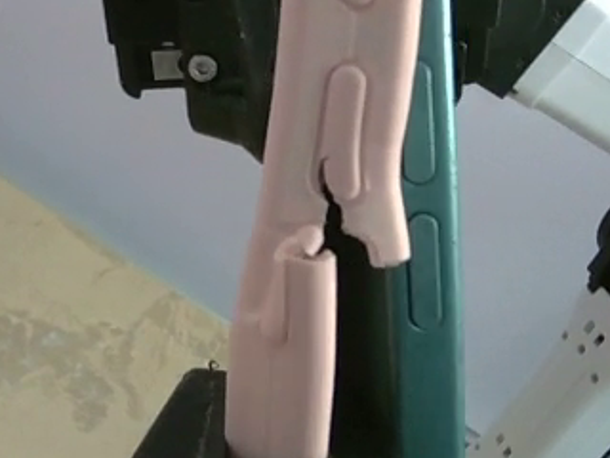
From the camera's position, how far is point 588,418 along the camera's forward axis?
47.7 centimetres

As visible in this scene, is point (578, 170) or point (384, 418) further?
point (578, 170)

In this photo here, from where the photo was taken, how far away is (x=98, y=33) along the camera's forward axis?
0.741 metres

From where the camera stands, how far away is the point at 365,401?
0.077 metres

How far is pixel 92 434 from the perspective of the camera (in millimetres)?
576

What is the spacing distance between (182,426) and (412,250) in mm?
29

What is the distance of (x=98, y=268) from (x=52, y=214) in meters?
0.076

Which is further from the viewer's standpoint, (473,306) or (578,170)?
(473,306)

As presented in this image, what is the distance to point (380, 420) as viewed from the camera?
0.253 feet

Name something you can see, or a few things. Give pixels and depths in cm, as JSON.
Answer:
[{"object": "teal phone", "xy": [435, 260], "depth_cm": 7.7}]

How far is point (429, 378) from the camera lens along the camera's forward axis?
7.8cm

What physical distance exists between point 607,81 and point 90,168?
2.008 ft

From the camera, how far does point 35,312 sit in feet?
2.067

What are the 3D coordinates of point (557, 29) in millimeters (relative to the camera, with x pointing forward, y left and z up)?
(285, -97, 77)

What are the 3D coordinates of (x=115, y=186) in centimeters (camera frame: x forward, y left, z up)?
(81.4, 21.1, 4.8)

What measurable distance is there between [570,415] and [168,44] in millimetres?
386

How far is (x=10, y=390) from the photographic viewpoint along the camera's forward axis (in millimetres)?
556

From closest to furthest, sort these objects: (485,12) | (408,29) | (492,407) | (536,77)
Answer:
(408,29) < (485,12) < (536,77) < (492,407)
